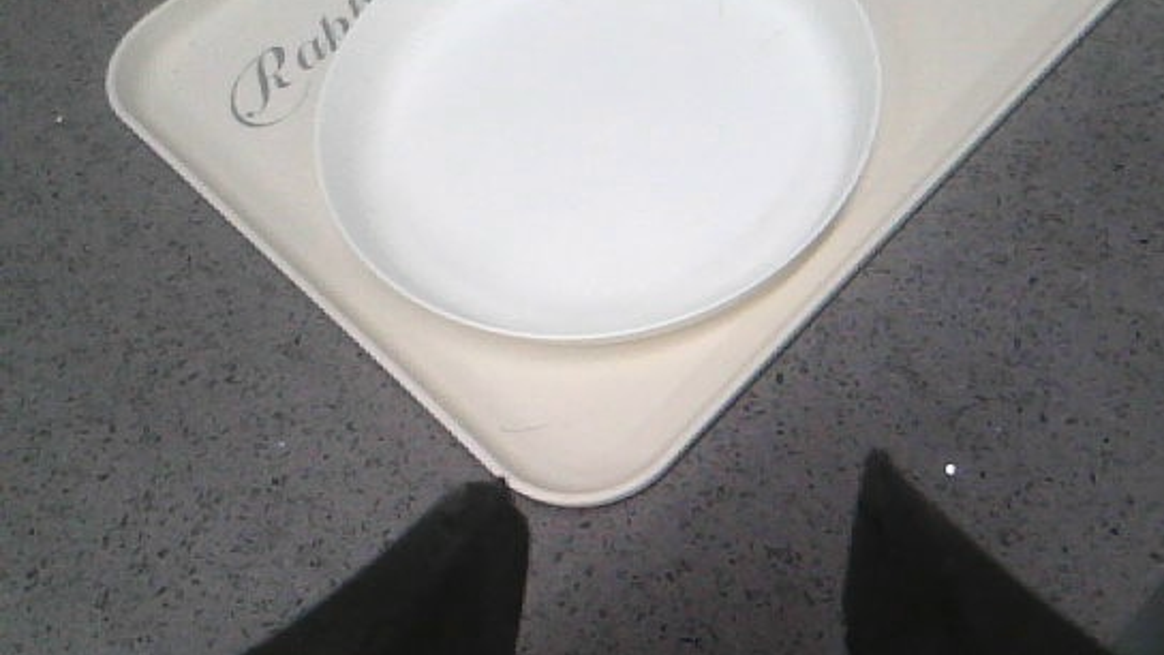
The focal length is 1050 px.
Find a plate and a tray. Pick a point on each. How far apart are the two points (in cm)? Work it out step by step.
Plate: at (602, 112), depth ~ 35.9 cm
Tray: at (217, 73), depth ~ 38.7 cm
Gap across the image ~ 14.4 cm
Depth gap = 38.7 - 35.9 = 2.8 cm
Straight-line distance = sqrt(gap across the image**2 + depth gap**2) = sqrt(14.4**2 + 2.8**2) = 14.7 cm
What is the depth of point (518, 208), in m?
0.343
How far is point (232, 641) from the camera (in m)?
0.287
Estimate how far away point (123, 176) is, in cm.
37.0
